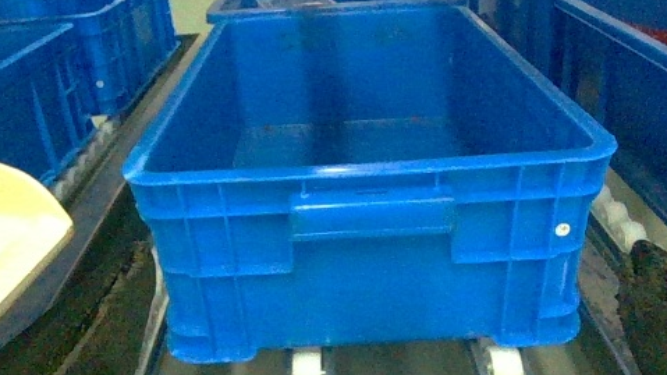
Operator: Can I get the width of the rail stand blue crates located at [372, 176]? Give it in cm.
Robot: Around 29.7 cm across.
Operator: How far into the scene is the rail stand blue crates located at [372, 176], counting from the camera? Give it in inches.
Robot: I'd say 13.5 in.
